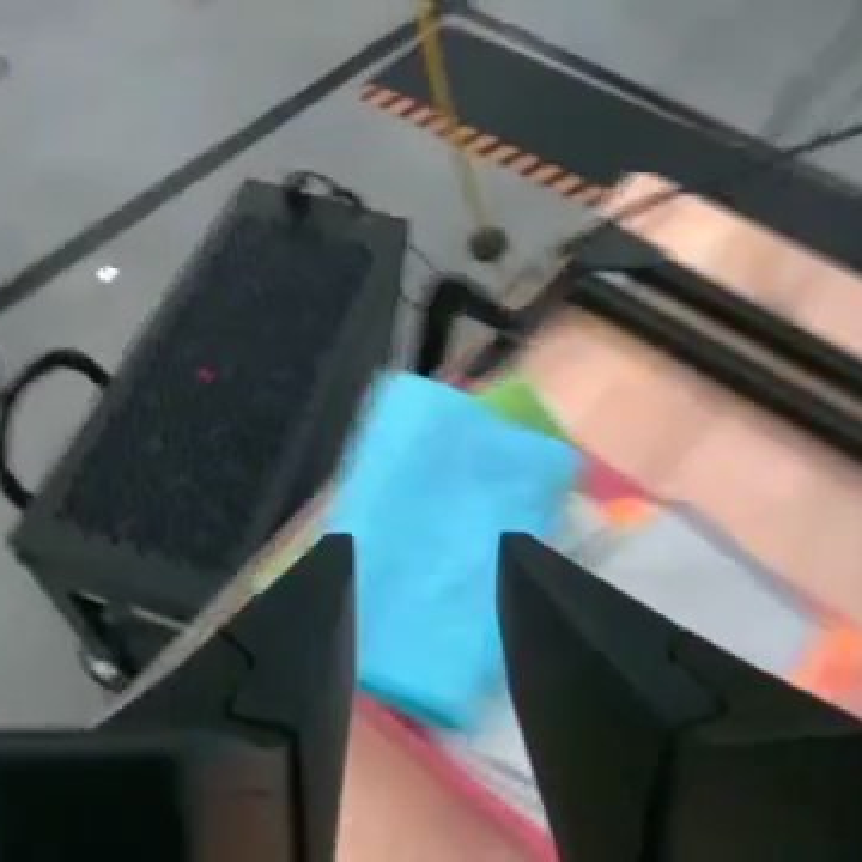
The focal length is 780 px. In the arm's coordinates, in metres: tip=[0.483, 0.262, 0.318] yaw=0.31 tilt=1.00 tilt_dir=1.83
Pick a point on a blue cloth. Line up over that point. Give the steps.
Blue cloth: pixel (456, 477)
Where the gripper would land: below the image
Offset right in the image ~ 0.053 m
Offset up in the image ~ 0.166 m
Image right, in the arm's axes = (cos(yaw), sin(yaw)) = (cos(0.31), sin(0.31)) = (0.952, 0.305)
Image up, in the arm's axes = (-sin(yaw), cos(yaw)) = (-0.305, 0.952)
Move = offset right * image right + offset up * image up = 0.053 * (0.952, 0.305) + 0.166 * (-0.305, 0.952) = (0.000, 0.174) m
Target = tip + move = (0.483, 0.262) + (0.000, 0.174) = (0.483, 0.436) m
Length of the move = sqrt(0.000**2 + 0.174**2) = 0.174 m
Already lined up (within 0.02 m)? 0.174 >= 0.02, so no
